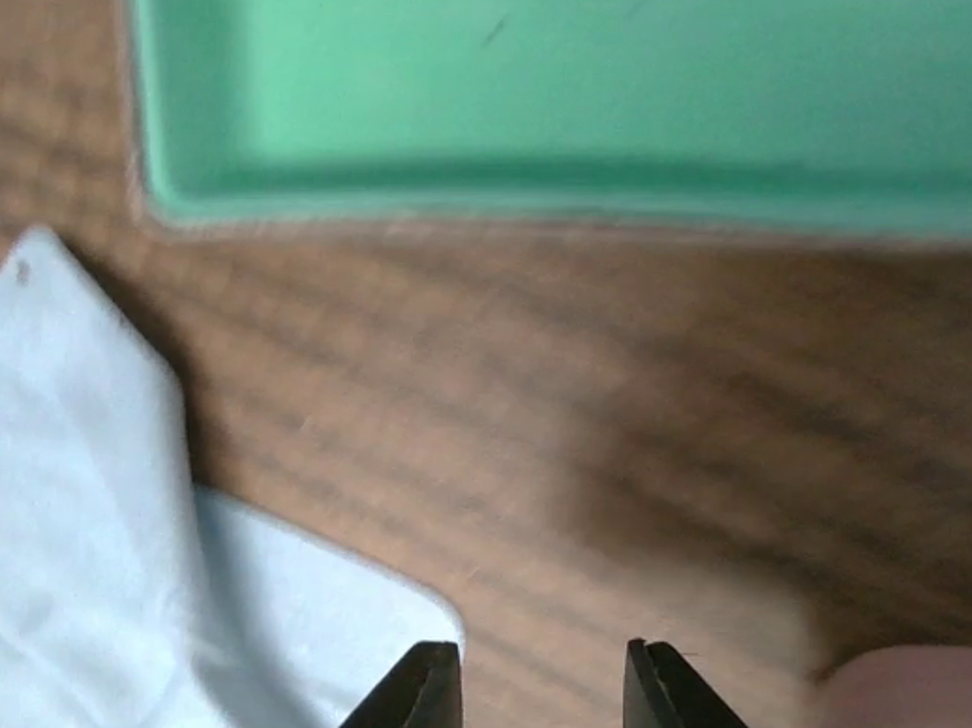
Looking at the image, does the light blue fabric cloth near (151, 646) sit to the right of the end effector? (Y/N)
N
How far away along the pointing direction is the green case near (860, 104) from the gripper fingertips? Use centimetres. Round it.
Approx. 4 centimetres.
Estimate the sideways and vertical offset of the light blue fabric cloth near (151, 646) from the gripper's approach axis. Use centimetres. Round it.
Move 8 centimetres to the left and 3 centimetres down.
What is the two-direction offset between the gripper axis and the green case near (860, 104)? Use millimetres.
To line the gripper up with the green case near (860, 104) in its own frame, it should move 43 millimetres to the right and 69 millimetres up.
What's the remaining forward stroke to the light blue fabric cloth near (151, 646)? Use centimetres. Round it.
Something like 4 centimetres.
